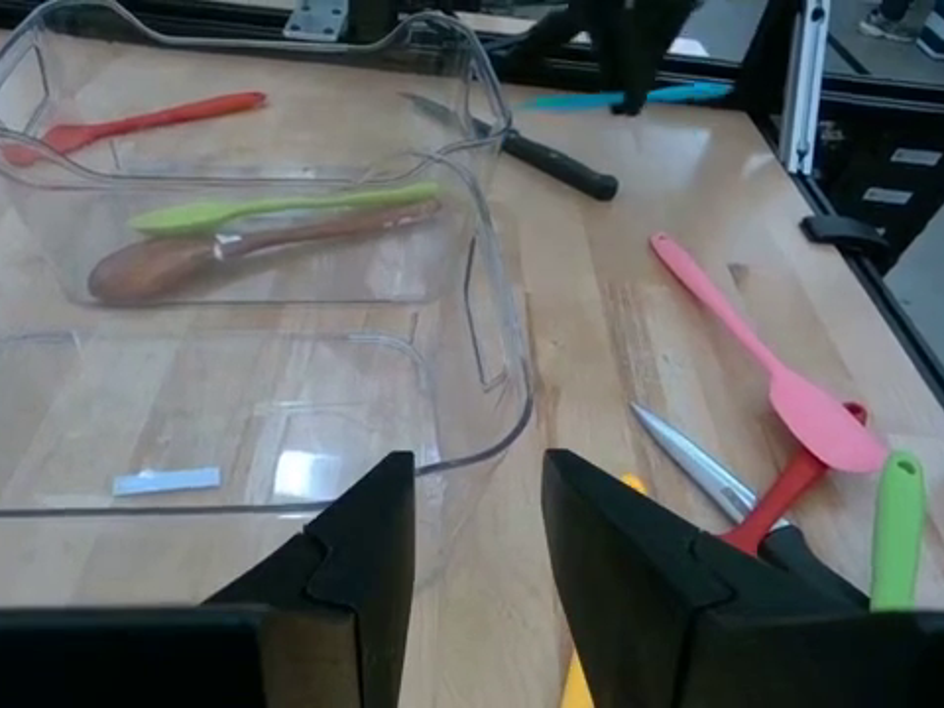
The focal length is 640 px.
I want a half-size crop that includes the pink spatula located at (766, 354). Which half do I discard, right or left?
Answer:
Left.
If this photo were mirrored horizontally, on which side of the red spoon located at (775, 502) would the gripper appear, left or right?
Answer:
Right.
